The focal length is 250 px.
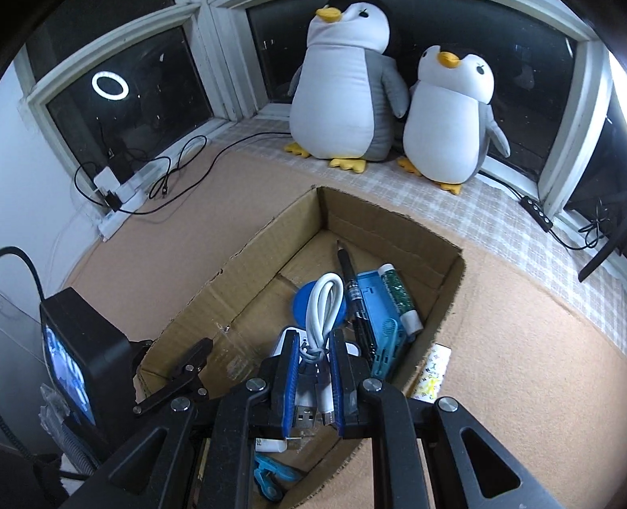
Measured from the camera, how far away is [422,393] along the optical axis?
16.9 centimetres

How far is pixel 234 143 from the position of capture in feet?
1.578

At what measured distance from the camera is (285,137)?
0.468 metres

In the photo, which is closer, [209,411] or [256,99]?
[209,411]

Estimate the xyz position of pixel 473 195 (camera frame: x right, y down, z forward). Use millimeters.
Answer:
(243, -96, 313)

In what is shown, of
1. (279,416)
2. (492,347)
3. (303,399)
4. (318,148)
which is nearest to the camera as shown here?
(279,416)

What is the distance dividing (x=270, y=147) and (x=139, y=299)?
0.354 meters

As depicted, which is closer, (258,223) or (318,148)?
(258,223)

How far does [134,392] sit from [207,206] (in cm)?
32.2

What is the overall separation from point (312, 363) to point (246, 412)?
0.051 metres

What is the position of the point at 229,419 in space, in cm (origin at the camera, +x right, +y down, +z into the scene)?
(-2.5, 4.8, 5.7)

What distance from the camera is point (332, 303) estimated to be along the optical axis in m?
0.122

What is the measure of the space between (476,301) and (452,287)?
74 mm

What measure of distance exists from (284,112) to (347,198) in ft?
1.374

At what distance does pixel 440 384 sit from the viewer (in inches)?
6.79

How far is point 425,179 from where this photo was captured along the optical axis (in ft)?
1.118

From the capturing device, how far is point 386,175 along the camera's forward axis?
1.161 ft

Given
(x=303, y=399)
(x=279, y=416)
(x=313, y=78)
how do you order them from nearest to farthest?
(x=279, y=416)
(x=303, y=399)
(x=313, y=78)

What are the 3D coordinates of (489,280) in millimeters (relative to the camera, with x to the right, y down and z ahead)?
(200, 26, 229)

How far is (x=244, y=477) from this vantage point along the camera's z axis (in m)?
0.038

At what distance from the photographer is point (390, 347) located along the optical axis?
6.84 inches

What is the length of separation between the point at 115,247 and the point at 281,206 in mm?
337

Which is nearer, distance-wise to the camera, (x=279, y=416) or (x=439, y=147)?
(x=279, y=416)
